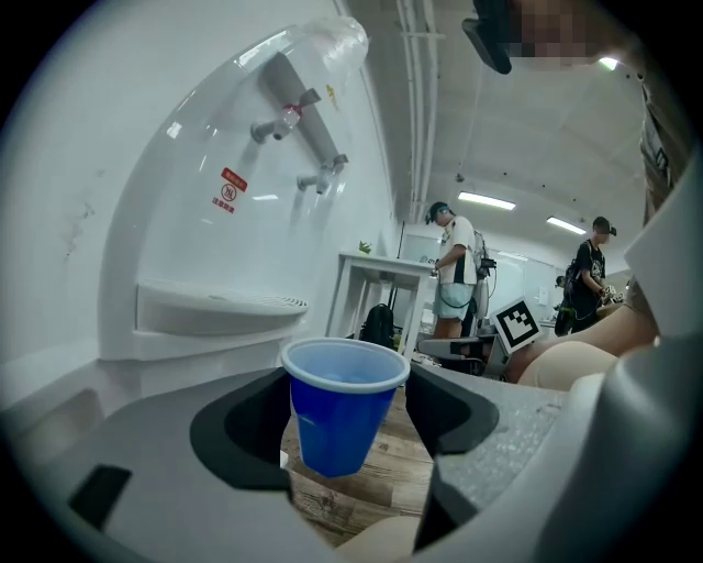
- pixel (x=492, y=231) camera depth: 358.4 cm
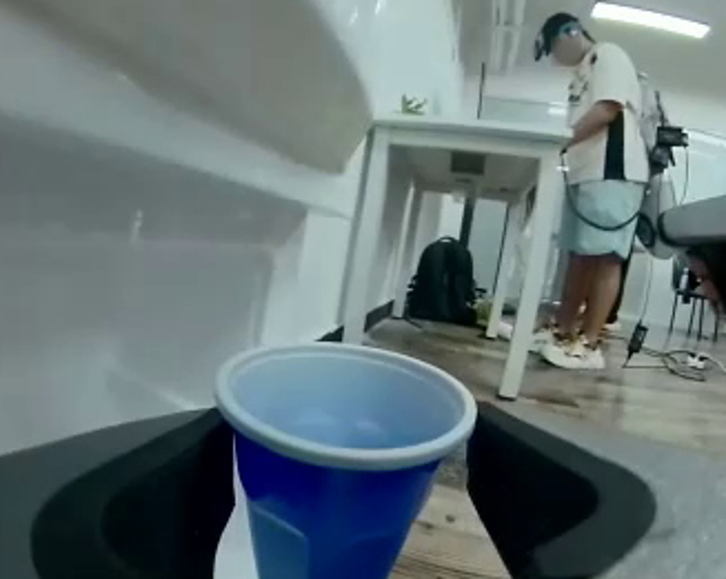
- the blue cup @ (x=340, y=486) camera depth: 8.1 cm
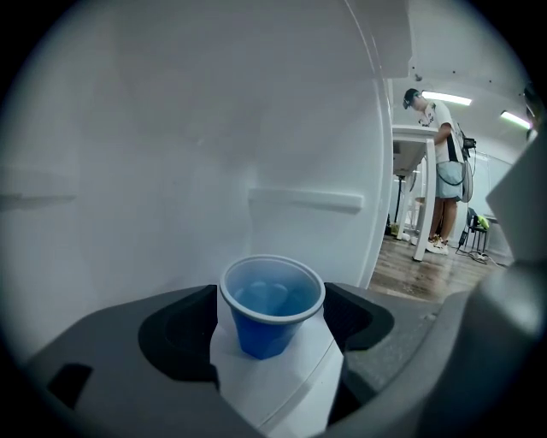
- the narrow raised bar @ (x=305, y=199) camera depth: 12.9 cm
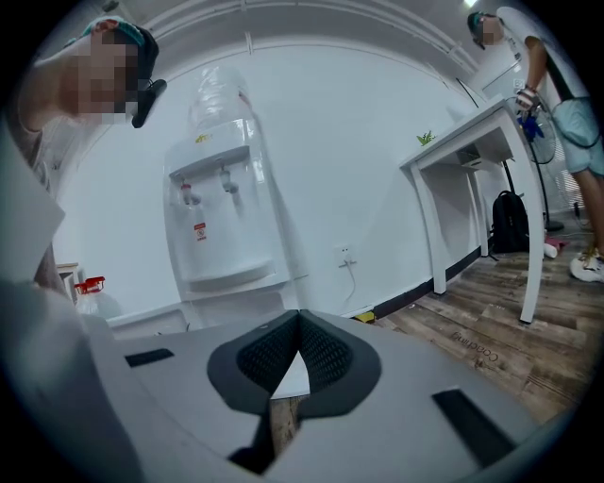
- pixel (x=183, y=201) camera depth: 31.9 cm
